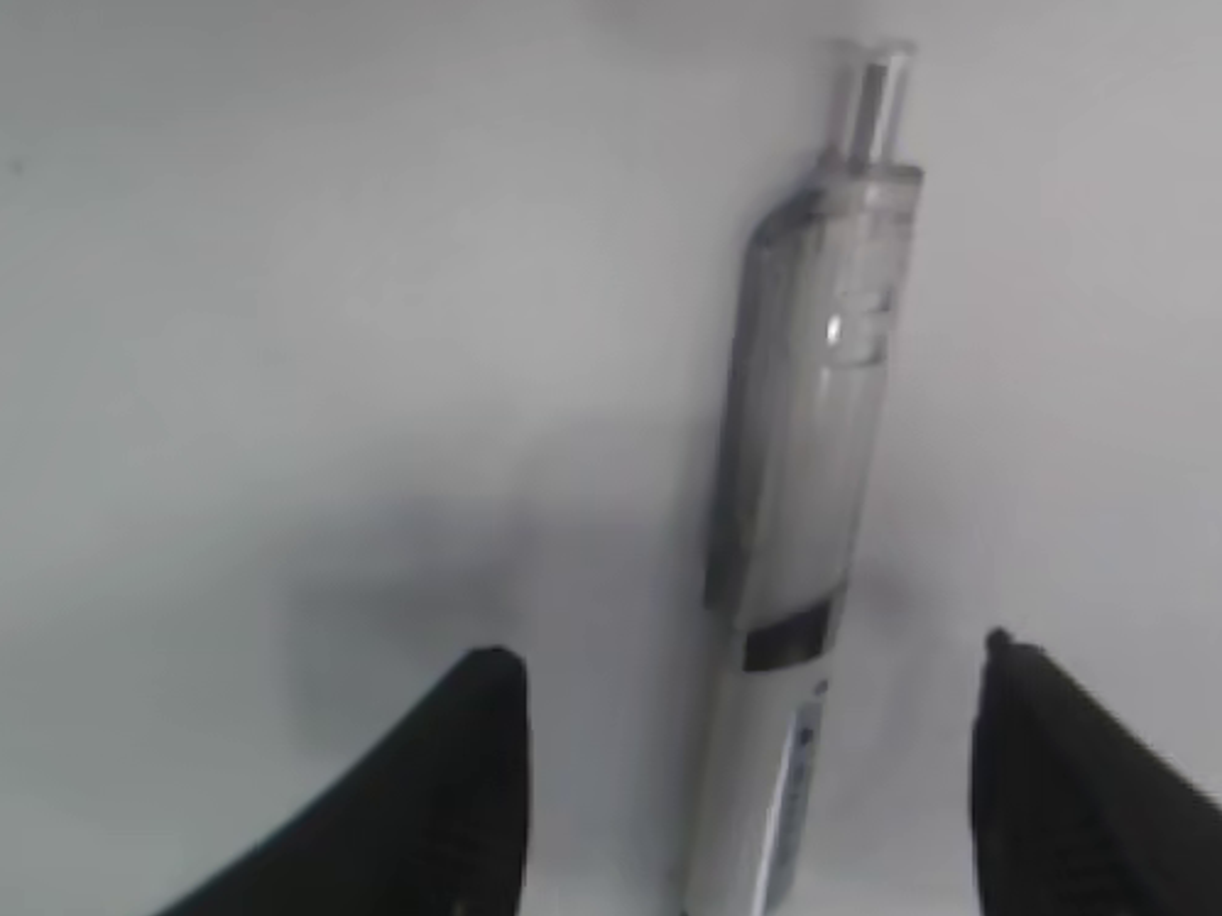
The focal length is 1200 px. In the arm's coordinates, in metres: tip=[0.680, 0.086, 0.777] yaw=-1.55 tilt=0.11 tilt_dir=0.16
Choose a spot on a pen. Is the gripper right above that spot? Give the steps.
Pen: at (809, 532)
Going straight down, the gripper lands at: (751, 721)
Error right in the picture ≈ 0.005 m
Error up in the picture ≈ 0.020 m
Picture right, in the arm's axes = (cos(yaw), sin(yaw)) = (cos(-1.55), sin(-1.55)) = (0.021, -1.000)
Picture up, in the arm's axes = (-sin(yaw), cos(yaw)) = (1.000, 0.021)
Move = error right · picture right + error up · picture up = 0.005 · (0.021, -1.000) + 0.020 · (1.000, 0.021) = (0.020, -0.005) m
Target = tip + move = (0.680, 0.086) + (0.020, -0.005) = (0.700, 0.081) m
Length of the move = √(0.020² + (-0.005)²) = 0.021 m
Lined up (within 0.02 m)? 0.021 ≥ 0.02, so no
